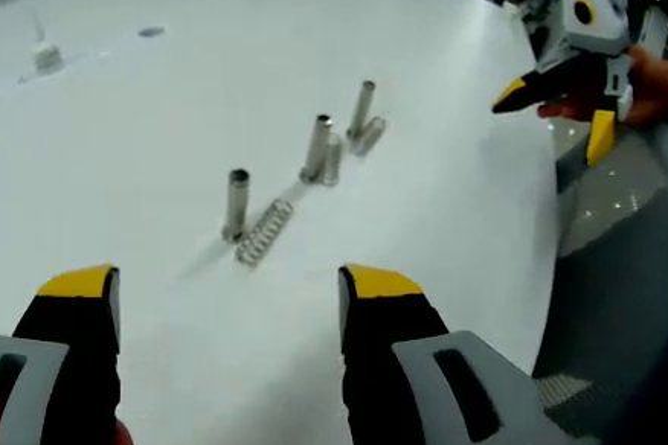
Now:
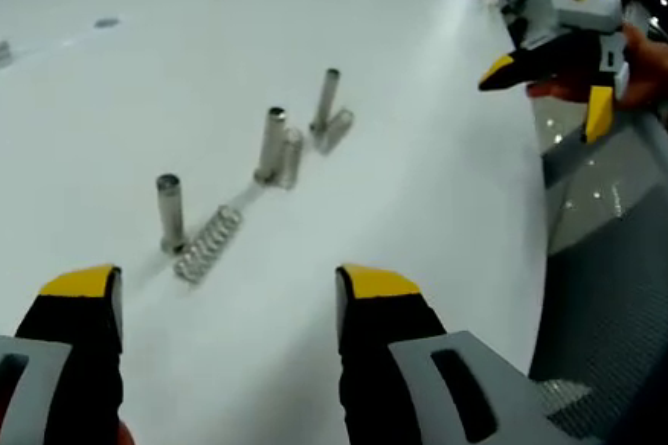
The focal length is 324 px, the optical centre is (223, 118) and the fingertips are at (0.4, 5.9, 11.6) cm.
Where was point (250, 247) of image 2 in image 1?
[299, 237]
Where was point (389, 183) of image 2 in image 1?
[417, 184]
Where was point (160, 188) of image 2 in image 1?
[231, 181]
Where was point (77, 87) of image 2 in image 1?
[129, 93]
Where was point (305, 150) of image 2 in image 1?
[344, 152]
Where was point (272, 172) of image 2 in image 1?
[316, 172]
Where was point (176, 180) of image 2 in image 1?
[245, 175]
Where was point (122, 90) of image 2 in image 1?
[173, 96]
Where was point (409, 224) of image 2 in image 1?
[434, 222]
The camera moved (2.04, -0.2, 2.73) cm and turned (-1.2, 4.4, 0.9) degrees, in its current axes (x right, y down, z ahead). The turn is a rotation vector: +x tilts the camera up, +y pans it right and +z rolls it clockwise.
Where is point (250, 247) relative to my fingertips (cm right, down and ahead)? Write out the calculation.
Match in image 1: (299, 237)
Lens distortion: too large to triangulate
Depth ≈ 18.0 cm
Right of the camera ≈ 1.6 cm
Down from the camera ≈ 7.6 cm
From the fingertips = (right, down, depth) − fingertips = (1.6, 7.6, 18.0) − (0.4, 5.9, 11.6) = (1.2, 1.7, 6.4) cm
Would the fingertips close on that exact spot? no
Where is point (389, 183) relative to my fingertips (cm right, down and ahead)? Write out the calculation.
Match in image 1: (417, 184)
Lens distortion: too large to triangulate
Depth ≈ 22.2 cm
Right of the camera ≈ 12.7 cm
Down from the camera ≈ 5.0 cm
From the fingertips = (right, down, depth) − fingertips = (12.7, 5.0, 22.2) − (0.4, 5.9, 11.6) = (12.3, -0.9, 10.6) cm
Would the fingertips close on that exact spot? no
